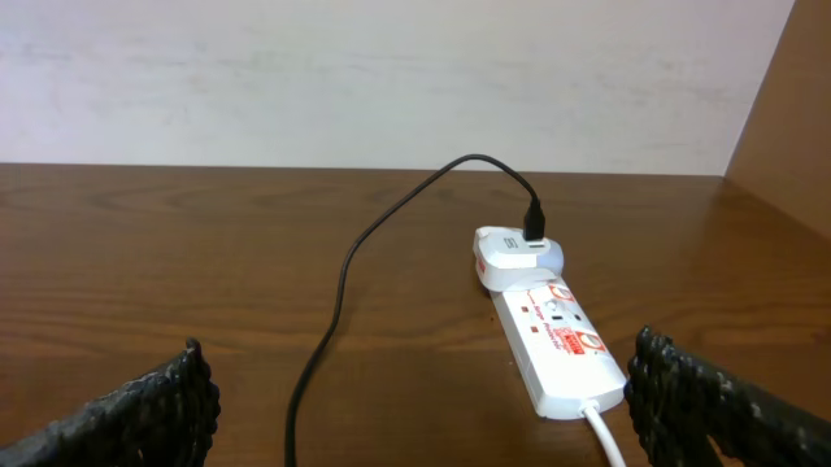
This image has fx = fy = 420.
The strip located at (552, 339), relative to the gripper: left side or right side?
right
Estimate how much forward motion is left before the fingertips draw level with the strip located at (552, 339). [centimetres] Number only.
16.8
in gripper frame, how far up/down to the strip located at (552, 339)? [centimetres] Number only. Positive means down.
12.2
